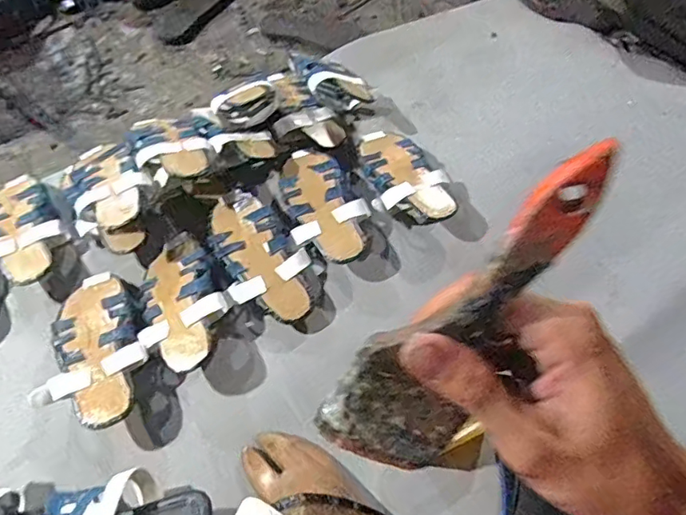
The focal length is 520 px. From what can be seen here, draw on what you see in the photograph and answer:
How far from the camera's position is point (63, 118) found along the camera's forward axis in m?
0.956

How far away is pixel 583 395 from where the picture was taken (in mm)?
212

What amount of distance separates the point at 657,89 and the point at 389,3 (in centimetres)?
55.2

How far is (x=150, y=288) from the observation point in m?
0.724

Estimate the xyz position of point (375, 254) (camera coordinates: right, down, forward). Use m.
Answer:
(0.049, -0.004, 0.764)

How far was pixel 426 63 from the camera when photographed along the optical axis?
3.264 ft

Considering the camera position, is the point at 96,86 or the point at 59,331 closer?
the point at 59,331

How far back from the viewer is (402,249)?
0.766 metres

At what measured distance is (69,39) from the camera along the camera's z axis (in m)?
1.056

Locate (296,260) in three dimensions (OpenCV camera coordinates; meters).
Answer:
(-0.064, 0.004, 0.725)

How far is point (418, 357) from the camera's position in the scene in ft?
0.715

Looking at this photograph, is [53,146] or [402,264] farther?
[53,146]

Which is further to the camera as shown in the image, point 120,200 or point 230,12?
point 230,12

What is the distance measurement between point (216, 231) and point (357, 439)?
0.558m

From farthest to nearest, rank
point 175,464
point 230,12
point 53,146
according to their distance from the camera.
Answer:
1. point 230,12
2. point 53,146
3. point 175,464

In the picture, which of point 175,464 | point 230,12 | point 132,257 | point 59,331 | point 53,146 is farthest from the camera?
point 230,12

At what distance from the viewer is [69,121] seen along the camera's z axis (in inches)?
37.47

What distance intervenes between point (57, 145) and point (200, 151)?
0.327 metres

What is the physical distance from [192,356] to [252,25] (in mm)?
742

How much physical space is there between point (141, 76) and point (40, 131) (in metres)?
0.206

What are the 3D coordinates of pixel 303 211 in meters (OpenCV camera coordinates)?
(-0.057, -0.068, 0.767)

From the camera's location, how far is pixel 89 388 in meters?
0.631

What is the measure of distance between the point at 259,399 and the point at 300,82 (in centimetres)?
53.7
